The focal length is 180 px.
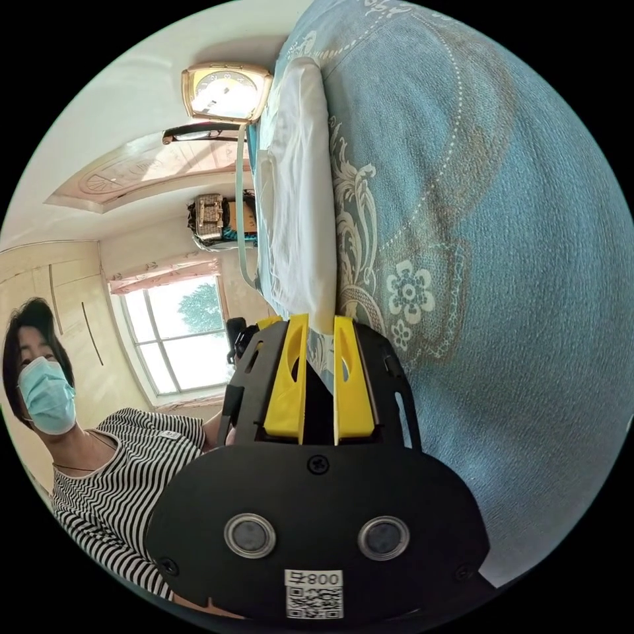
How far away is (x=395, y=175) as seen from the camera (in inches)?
3.77

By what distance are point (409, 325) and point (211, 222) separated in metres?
2.150

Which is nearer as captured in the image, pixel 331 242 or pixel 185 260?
pixel 331 242

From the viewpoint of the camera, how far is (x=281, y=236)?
1.002 feet

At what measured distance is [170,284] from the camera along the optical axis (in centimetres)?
213.8

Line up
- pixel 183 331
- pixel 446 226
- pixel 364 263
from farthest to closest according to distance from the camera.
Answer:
pixel 183 331 > pixel 364 263 > pixel 446 226

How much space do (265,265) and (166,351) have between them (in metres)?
3.406

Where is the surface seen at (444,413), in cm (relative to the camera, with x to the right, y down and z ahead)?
(7.5, 5.5, 8.7)

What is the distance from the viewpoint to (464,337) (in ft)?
0.251

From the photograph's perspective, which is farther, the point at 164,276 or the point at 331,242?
the point at 164,276

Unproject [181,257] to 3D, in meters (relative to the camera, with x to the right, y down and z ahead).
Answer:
(-1.933, -0.907, 2.071)

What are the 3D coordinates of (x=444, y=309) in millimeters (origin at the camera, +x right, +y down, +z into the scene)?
(68, -7, 86)

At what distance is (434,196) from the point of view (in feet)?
0.247

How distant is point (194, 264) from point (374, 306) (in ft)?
9.335

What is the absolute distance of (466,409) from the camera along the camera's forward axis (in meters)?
0.073

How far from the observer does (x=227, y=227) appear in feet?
5.714

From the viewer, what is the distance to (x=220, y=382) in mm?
3183

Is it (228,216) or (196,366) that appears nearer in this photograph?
(228,216)

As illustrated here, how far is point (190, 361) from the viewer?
9.509 ft

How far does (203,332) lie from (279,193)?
3.198 m

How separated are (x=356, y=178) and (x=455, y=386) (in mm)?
172

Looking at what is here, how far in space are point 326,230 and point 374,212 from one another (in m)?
0.058

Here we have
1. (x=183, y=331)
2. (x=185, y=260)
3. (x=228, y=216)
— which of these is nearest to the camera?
(x=228, y=216)
